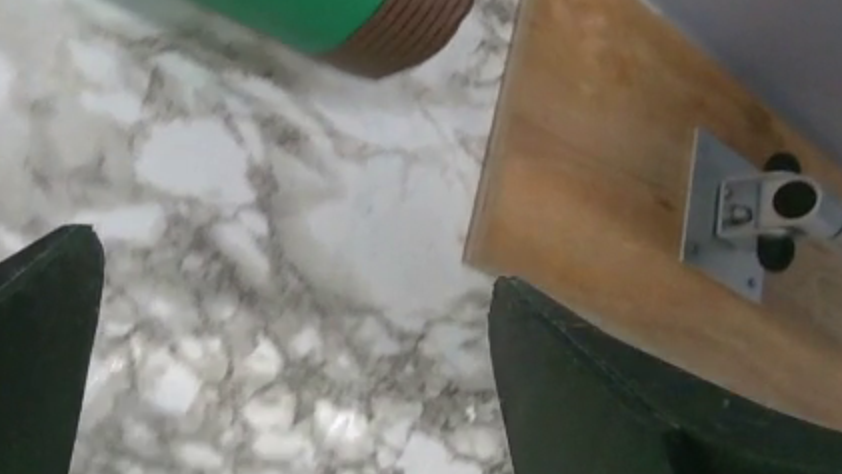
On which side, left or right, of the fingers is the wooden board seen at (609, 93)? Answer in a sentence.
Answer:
From the hand's current position, the wooden board seen at (609, 93) is to the right.
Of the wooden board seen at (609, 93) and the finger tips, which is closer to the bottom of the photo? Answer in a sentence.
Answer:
The finger tips are closer to the bottom edge than the wooden board seen at (609, 93).
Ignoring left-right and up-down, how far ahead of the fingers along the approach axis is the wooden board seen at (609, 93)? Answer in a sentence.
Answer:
The forward distance from the fingertips along the tool axis to the wooden board seen at (609, 93) is 28.8 centimeters.
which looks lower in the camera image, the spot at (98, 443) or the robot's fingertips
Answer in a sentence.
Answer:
The spot at (98, 443) is lower in the camera image.
